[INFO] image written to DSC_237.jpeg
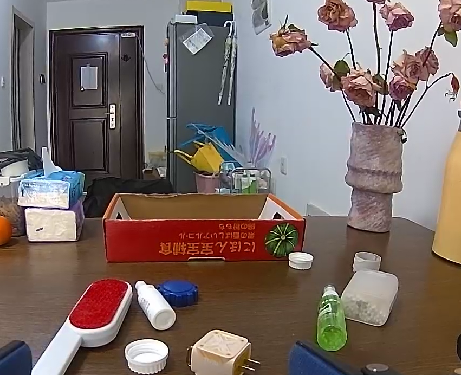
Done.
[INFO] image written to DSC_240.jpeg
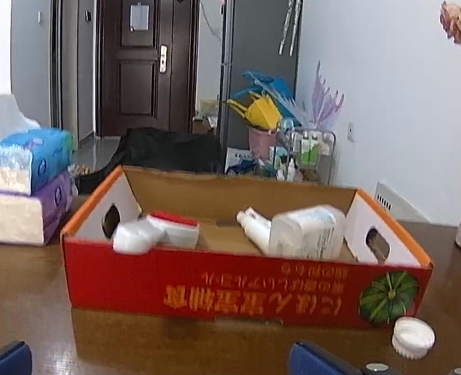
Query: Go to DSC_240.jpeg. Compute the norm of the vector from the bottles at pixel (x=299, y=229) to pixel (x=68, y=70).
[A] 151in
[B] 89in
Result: A
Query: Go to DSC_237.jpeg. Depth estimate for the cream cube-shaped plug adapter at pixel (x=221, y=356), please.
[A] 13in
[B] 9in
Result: A
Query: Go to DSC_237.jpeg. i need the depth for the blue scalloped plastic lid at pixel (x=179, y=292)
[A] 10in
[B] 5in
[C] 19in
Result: C
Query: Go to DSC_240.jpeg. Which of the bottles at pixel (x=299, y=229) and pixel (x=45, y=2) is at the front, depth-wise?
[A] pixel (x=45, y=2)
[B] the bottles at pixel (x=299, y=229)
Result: B
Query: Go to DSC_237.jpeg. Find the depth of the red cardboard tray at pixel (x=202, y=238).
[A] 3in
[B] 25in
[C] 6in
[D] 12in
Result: B
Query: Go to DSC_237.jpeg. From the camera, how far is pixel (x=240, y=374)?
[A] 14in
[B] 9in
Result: A
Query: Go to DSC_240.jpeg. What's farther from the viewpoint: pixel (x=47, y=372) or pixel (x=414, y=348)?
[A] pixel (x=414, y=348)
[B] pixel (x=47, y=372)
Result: A
